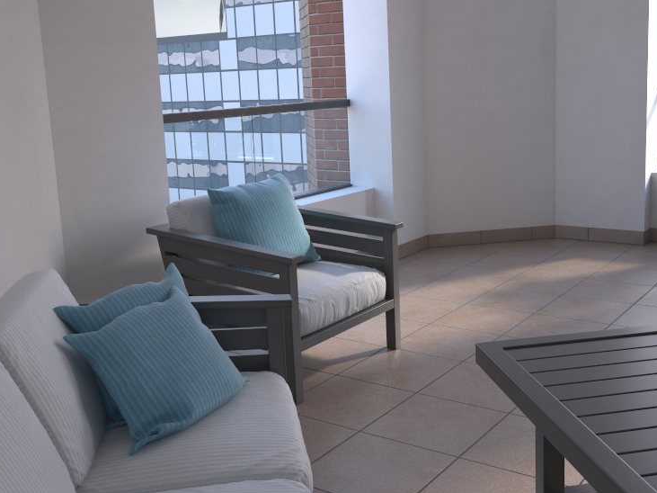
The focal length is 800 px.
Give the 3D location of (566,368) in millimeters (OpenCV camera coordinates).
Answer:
(635, 325, 2113)

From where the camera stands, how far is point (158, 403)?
196 cm

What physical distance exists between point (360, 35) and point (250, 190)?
85.0 inches

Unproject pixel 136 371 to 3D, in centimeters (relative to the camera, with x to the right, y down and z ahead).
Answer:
(-46, 30, 197)

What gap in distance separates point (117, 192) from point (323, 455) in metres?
1.55

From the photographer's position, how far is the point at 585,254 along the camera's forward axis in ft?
17.6

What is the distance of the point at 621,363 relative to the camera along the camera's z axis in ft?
6.96

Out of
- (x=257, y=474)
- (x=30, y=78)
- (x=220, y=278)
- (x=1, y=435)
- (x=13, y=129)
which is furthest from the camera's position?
(x=220, y=278)

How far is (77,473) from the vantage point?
5.85 feet

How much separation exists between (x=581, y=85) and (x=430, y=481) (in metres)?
3.89

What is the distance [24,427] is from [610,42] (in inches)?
194

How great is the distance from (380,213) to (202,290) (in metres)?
2.31

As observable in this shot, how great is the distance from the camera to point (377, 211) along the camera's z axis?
5.46 m

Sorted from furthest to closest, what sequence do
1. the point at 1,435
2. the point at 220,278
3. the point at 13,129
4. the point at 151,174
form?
the point at 151,174 > the point at 220,278 > the point at 13,129 > the point at 1,435

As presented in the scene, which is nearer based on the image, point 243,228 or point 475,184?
point 243,228

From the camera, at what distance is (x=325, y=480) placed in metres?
2.56

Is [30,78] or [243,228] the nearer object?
[30,78]

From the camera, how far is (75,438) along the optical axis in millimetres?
1813

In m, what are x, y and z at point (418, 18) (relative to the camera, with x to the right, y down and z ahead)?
(0.62, -1.57, 5.42)

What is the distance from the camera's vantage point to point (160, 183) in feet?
12.2

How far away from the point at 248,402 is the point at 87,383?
16.3 inches

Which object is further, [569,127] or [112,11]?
[569,127]

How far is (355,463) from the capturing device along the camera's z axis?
8.71ft
